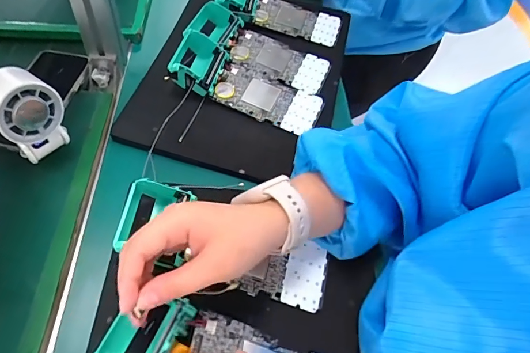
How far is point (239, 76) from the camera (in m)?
0.44
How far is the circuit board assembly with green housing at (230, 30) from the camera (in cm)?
50.5
